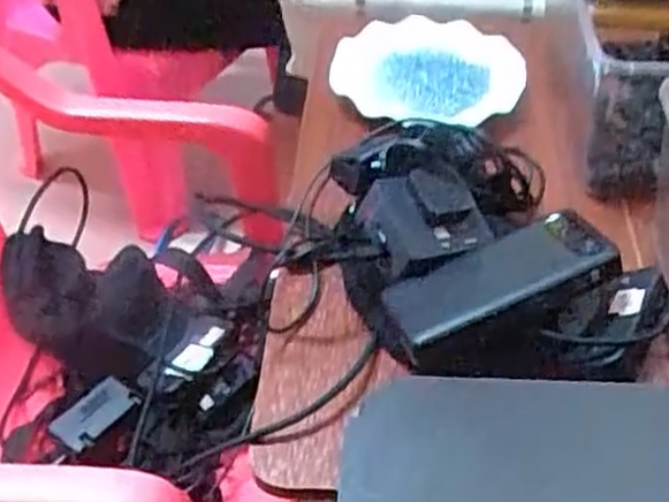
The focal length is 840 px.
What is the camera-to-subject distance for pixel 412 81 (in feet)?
2.711

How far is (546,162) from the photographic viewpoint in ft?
2.529

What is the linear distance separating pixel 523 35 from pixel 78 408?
65.8 cm

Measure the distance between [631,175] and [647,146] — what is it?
0.032 metres

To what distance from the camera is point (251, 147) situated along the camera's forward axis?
94.2 centimetres

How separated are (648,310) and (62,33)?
1073mm

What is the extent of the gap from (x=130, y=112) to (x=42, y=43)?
574mm

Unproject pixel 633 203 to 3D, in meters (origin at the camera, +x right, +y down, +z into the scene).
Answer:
(0.259, -0.041, 0.707)

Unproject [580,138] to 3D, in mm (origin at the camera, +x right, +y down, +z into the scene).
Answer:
(230, -105, 766)

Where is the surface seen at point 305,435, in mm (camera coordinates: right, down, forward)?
(-19, 122, 554)

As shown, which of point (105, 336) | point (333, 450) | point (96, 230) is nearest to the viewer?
point (333, 450)

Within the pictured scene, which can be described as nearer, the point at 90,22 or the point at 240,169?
the point at 240,169

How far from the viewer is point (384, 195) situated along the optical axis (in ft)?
2.057

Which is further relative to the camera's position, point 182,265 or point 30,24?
point 30,24

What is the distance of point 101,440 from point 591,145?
51.9cm

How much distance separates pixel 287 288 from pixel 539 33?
56.0 centimetres

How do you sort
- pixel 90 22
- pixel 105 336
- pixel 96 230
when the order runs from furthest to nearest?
pixel 96 230 → pixel 90 22 → pixel 105 336

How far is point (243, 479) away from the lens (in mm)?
798

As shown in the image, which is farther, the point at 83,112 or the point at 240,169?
the point at 240,169

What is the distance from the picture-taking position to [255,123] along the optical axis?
901 millimetres

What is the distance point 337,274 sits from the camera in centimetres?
63.9

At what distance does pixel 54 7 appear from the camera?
51.79 inches

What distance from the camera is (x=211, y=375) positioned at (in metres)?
0.817
